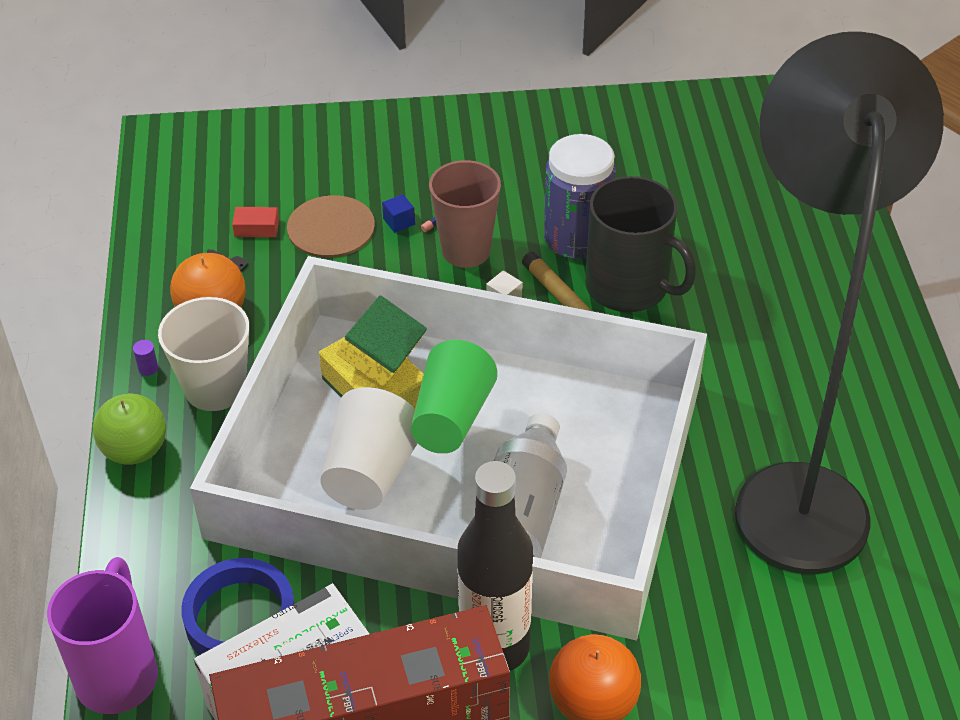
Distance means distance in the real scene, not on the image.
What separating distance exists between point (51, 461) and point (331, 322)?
3.094 feet

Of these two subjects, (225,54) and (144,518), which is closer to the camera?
(144,518)

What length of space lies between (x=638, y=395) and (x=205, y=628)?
47.0 cm

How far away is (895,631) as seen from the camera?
1334 millimetres

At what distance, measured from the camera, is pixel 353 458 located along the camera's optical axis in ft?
4.492

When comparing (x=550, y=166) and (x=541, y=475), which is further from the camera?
(x=550, y=166)

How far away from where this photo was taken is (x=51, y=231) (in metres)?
2.700

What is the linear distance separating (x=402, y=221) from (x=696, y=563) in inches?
20.28

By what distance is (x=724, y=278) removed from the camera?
5.328ft

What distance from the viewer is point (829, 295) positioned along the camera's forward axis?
1.606m

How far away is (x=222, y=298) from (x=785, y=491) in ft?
1.891

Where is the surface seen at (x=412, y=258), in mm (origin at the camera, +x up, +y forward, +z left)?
(108, 1647, 72)

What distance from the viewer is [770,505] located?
1403 millimetres

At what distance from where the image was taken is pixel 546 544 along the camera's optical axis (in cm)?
139.4

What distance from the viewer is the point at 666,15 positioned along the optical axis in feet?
10.218

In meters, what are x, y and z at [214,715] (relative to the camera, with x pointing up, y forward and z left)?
(-0.291, 1.271, 0.217)

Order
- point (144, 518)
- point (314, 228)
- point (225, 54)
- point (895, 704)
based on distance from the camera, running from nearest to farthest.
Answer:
point (895, 704) < point (144, 518) < point (314, 228) < point (225, 54)
